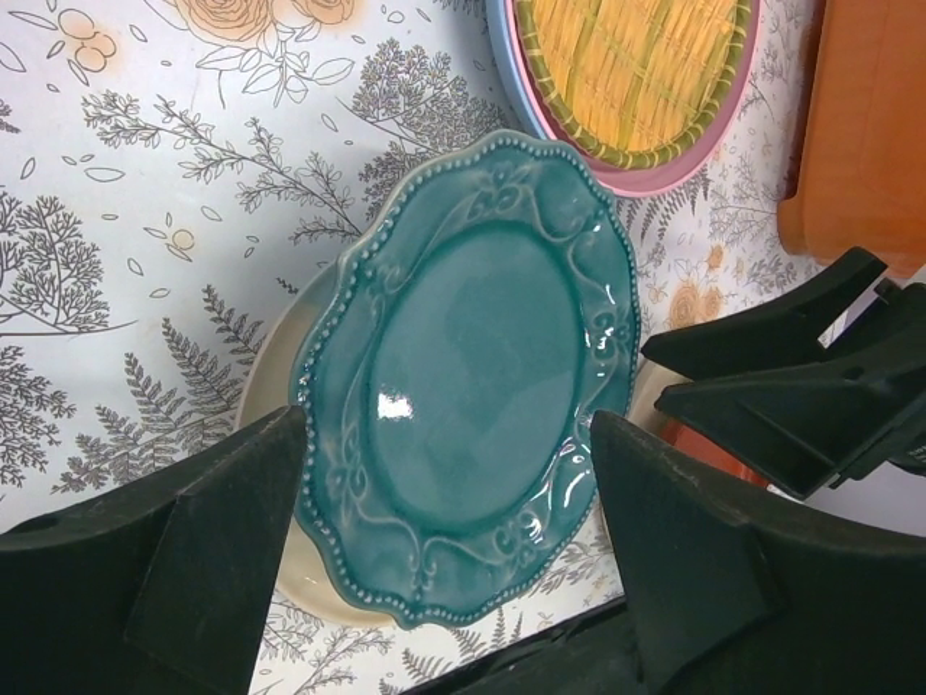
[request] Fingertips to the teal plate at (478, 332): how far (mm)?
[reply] About 93 mm
